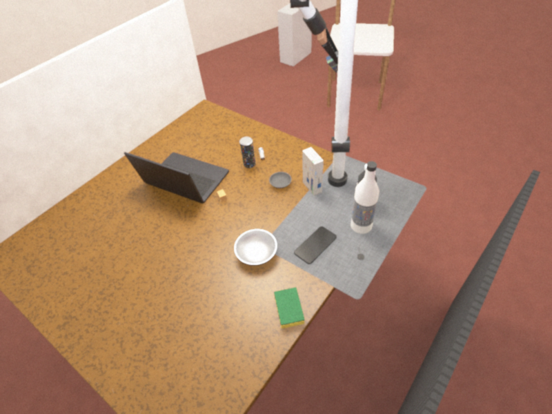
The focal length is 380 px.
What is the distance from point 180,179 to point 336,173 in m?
0.595

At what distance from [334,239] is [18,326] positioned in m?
1.656

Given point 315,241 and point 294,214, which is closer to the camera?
point 315,241

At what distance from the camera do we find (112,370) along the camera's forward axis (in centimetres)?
110.4

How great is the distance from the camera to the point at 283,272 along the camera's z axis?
1.284 metres

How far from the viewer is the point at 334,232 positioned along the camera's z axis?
4.520 ft

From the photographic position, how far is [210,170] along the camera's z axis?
1.617 m

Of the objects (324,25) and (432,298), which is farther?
(432,298)

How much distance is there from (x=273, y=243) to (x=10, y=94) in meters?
1.005

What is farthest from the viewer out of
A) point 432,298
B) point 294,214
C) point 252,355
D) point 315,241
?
point 432,298

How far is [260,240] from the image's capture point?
1.363 m

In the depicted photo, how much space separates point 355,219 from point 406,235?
0.908 meters

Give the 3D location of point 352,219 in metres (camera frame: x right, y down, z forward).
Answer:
(0.273, 0.045, 1.351)

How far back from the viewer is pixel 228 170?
161.4 centimetres

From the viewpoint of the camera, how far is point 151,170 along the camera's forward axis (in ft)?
4.793

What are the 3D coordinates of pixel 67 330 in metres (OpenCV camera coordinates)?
(-0.652, 0.386, 1.196)

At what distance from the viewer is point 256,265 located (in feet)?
4.182

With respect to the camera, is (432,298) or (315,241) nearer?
(315,241)

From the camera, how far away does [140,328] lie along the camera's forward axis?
1.185 m

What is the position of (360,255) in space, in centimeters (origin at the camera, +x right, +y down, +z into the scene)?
(28.9, 16.6, 130.4)

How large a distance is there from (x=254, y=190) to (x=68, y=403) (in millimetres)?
1229

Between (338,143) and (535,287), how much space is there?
4.295 feet

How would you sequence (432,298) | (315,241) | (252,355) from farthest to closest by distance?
(432,298), (315,241), (252,355)
